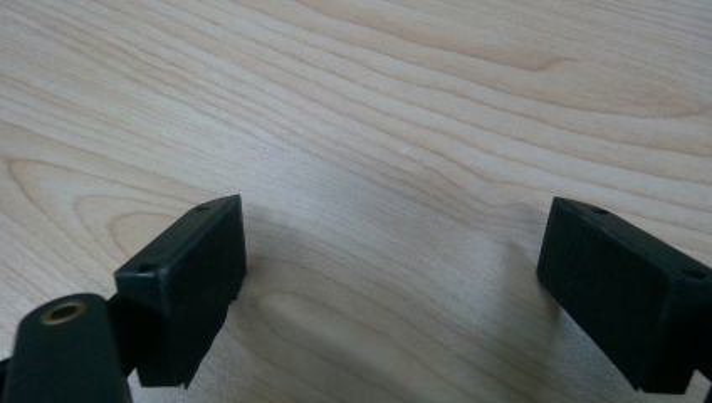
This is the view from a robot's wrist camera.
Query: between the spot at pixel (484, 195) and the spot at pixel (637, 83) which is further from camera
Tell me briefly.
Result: I think the spot at pixel (637, 83).
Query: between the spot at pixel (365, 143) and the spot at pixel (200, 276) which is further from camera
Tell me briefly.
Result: I think the spot at pixel (365, 143).
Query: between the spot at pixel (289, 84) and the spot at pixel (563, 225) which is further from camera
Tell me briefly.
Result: I think the spot at pixel (289, 84).
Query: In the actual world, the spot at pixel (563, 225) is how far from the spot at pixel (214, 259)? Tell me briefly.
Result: Close to 7.8 centimeters.
